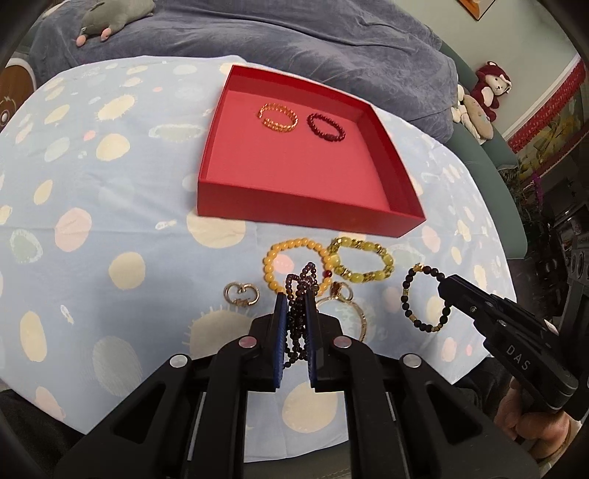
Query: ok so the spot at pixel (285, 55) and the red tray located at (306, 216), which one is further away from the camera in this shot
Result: the spot at pixel (285, 55)
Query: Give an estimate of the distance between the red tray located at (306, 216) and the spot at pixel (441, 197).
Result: 339 mm
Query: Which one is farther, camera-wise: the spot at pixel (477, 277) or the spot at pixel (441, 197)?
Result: the spot at pixel (441, 197)
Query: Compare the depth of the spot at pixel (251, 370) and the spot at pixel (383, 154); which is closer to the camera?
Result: the spot at pixel (251, 370)
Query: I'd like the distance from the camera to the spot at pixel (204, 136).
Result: 234 mm
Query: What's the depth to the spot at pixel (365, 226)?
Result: 235 mm
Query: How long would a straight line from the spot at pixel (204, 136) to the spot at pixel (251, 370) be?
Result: 254 mm
